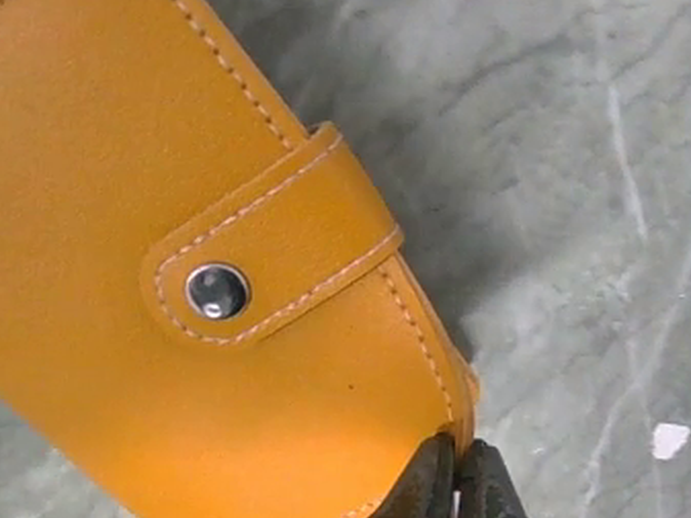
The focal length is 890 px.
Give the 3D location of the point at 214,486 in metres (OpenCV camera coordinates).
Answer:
(-0.024, 0.042, 0.166)

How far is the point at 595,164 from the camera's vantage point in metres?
0.166

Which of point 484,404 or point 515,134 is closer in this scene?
point 515,134

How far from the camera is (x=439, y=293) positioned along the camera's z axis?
17.5 cm

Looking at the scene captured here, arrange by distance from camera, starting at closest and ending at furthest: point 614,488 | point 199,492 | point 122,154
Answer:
point 122,154, point 199,492, point 614,488

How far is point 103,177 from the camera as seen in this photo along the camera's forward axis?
14.5 centimetres

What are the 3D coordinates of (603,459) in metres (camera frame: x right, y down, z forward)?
(0.058, 0.045, 0.189)

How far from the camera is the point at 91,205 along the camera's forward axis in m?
0.147

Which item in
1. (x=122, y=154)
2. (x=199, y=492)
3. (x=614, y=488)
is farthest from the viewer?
(x=614, y=488)

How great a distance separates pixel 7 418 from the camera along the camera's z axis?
0.606ft

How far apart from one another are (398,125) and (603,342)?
0.062 metres

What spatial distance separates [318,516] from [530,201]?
0.072 metres

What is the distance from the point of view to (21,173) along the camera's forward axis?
146 millimetres

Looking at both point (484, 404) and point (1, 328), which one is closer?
point (1, 328)

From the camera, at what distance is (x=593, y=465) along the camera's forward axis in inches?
7.46

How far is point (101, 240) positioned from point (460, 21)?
0.070 metres

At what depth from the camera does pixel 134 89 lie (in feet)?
0.463

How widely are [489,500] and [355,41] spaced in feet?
0.282

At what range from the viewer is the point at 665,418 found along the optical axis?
185mm

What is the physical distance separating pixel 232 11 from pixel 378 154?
0.034 m

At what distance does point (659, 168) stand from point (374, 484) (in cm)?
8.1

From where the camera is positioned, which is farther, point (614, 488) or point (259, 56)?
point (614, 488)

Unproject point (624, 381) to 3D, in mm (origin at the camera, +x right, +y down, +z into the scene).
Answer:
(60, 26, 182)
